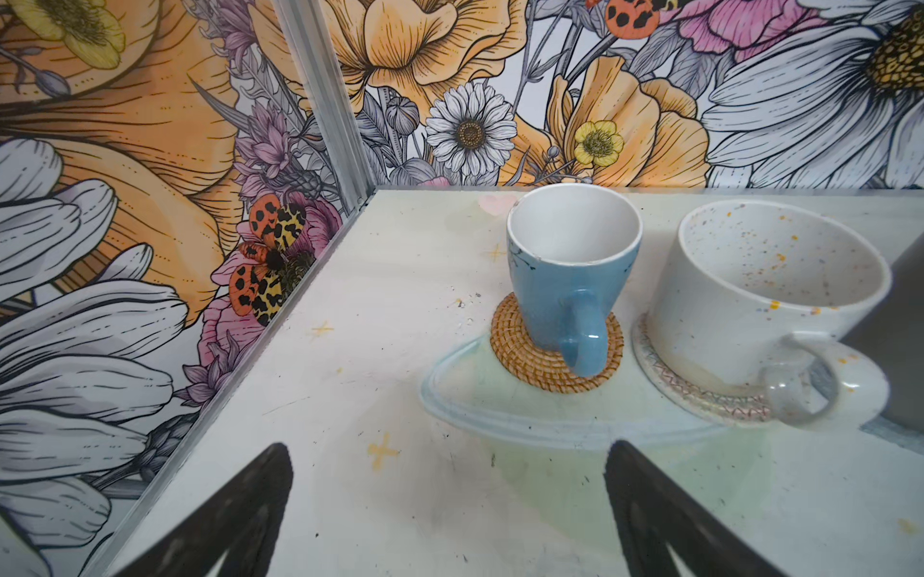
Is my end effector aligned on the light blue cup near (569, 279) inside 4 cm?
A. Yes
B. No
B
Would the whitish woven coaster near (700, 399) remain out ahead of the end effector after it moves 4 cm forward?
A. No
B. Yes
B
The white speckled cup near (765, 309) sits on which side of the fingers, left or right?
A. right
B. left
A
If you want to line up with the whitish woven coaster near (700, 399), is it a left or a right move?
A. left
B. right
B
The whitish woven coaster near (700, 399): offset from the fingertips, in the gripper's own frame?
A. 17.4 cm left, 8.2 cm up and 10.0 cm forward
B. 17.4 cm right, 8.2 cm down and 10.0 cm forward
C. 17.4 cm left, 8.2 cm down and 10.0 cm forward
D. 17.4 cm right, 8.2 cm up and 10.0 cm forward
B
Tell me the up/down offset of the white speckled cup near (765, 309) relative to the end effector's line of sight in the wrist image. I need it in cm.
0.4 cm up
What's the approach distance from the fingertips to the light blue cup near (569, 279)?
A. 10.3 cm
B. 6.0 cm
A
